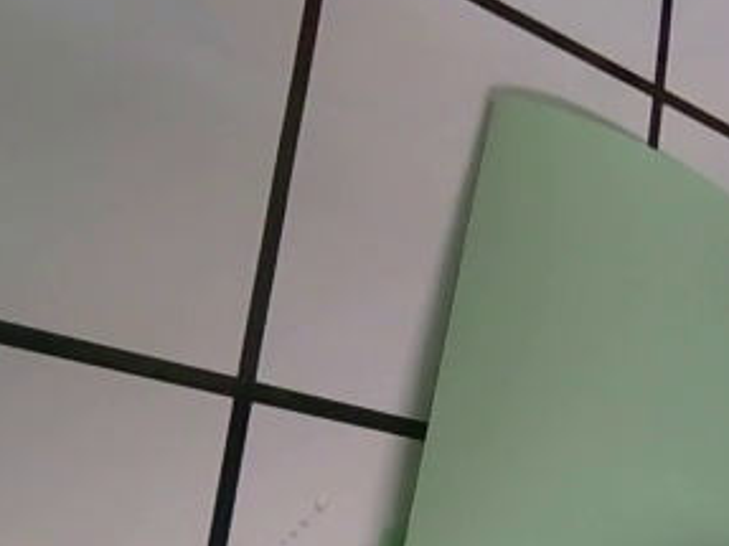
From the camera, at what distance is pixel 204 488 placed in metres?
0.18

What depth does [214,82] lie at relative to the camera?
196 mm

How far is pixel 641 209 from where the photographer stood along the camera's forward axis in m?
0.25

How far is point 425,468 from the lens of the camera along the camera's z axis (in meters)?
0.21

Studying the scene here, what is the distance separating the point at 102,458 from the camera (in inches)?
6.80

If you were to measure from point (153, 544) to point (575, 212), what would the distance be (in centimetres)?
12.6

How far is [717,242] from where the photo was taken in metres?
0.27

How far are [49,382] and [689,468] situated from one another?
16.0cm

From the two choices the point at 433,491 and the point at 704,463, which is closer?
the point at 433,491

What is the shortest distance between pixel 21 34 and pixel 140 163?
0.095 ft

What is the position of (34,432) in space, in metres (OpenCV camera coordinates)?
(-0.055, 0.027, 0.167)

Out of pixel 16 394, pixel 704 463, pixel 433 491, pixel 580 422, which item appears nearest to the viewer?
pixel 16 394

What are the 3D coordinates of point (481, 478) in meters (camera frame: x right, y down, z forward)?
(0.025, 0.045, 0.214)

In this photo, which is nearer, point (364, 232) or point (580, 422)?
point (364, 232)

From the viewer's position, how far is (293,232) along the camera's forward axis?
0.20 metres

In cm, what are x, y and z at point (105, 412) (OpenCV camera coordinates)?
(-4.5, 2.4, 17.4)

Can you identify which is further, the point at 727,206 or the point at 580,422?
the point at 727,206

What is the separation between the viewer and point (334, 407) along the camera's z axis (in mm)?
198

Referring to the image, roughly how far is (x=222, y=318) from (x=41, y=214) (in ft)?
0.12

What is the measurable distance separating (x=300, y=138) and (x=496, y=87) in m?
0.05

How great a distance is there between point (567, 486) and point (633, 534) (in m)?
0.03

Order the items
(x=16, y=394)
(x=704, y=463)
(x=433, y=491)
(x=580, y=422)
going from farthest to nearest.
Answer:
(x=704, y=463) → (x=580, y=422) → (x=433, y=491) → (x=16, y=394)

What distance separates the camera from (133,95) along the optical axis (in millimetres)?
187
